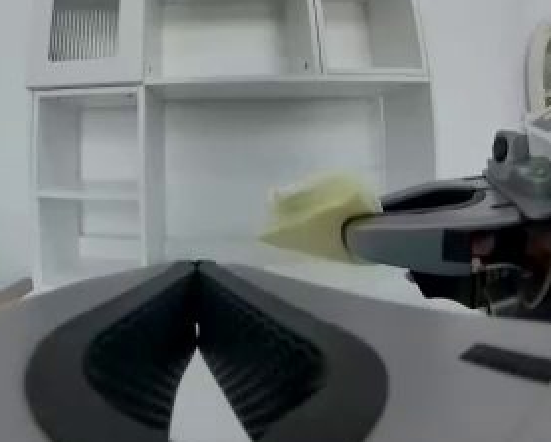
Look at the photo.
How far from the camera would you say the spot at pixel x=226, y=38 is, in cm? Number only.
76.6
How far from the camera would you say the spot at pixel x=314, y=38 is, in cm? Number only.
60.1
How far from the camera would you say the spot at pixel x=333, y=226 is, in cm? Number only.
21.4
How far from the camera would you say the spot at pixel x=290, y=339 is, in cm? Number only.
7.5
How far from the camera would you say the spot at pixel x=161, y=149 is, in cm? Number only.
78.3
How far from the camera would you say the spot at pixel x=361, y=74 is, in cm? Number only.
63.8
